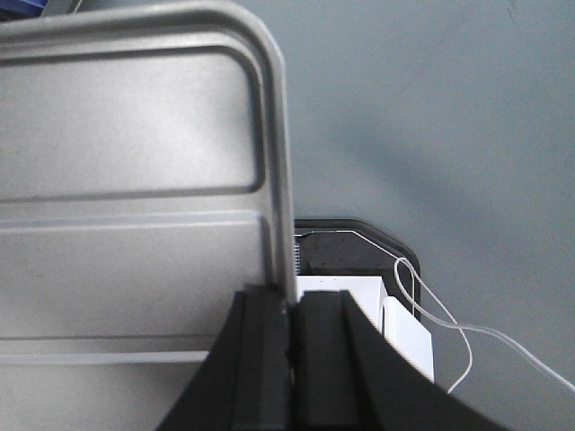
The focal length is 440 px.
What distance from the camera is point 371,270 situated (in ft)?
2.987

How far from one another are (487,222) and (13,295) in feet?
2.782

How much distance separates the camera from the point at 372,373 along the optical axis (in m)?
0.080

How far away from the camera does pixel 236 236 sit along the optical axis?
134mm

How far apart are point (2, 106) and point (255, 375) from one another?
0.103 meters

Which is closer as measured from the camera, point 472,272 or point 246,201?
point 246,201

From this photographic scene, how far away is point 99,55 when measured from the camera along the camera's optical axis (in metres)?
0.120

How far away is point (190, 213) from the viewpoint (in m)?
0.132

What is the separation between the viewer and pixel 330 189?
0.955 m

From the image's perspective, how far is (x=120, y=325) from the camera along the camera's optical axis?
0.144 metres

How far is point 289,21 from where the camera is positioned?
3.270 ft

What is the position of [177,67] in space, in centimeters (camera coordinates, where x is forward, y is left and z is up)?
(11.9, 3.0, 3.6)

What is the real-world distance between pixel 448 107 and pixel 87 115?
0.933 m

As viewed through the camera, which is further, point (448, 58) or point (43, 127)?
point (448, 58)

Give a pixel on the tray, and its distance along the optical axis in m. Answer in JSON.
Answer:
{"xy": [127, 153], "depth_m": 0.128}

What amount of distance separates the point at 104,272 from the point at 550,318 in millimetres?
1163

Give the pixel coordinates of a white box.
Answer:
[400,328]

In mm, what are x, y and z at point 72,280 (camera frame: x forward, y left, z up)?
(140, 67, -25)
